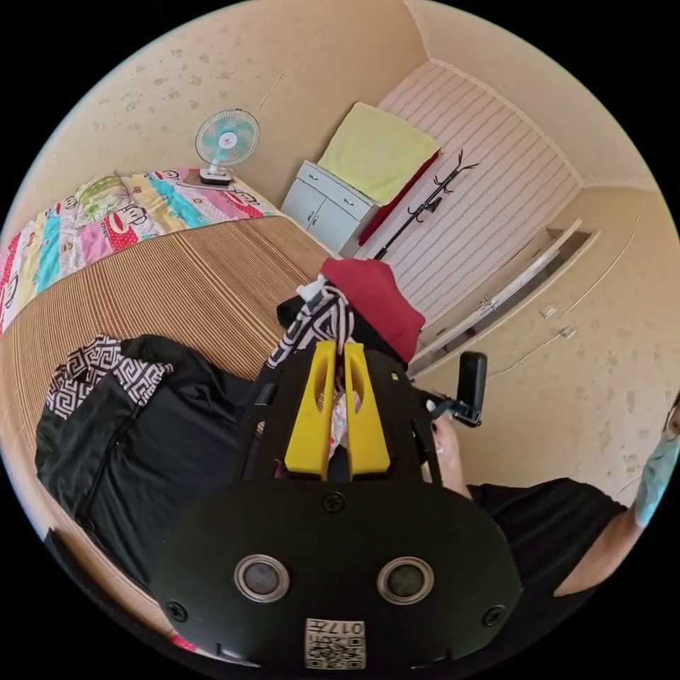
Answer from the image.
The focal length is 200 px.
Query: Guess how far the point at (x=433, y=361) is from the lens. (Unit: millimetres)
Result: 1843 mm
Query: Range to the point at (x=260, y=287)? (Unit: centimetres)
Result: 59.8 cm
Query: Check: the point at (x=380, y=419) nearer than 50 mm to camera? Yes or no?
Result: no
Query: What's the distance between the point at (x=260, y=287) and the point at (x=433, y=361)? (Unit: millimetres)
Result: 1739 mm
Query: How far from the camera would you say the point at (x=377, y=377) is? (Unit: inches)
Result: 3.8 in
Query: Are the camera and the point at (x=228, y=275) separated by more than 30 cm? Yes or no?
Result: yes
